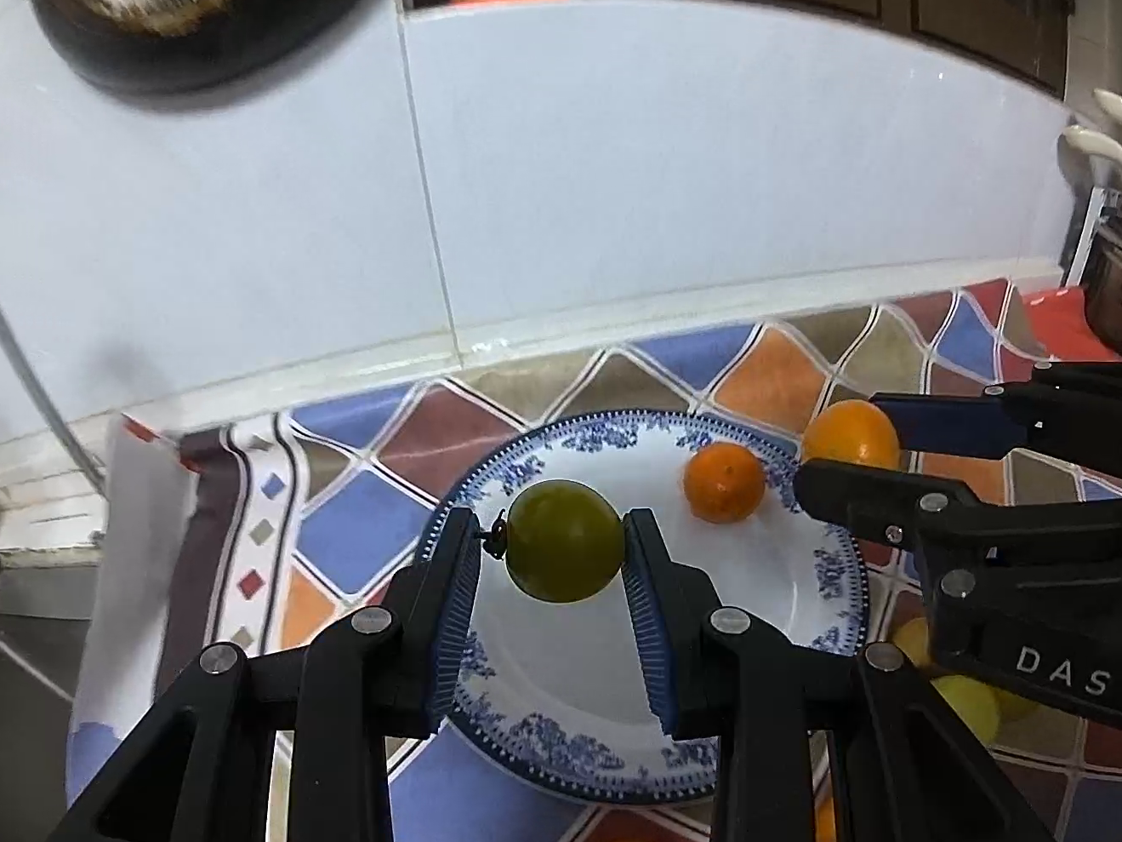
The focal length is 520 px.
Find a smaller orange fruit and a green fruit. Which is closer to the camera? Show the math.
Smaller orange fruit: at (723, 478), depth ~ 24.2 cm
Green fruit: at (562, 555), depth ~ 10.1 cm
Compare the depths: 10.1 < 24.2
Closer: green fruit
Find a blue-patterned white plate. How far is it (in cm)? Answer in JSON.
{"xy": [553, 690], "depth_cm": 19.4}
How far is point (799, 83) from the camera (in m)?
0.26
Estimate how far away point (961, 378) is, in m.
0.33
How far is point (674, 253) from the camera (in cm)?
31.5
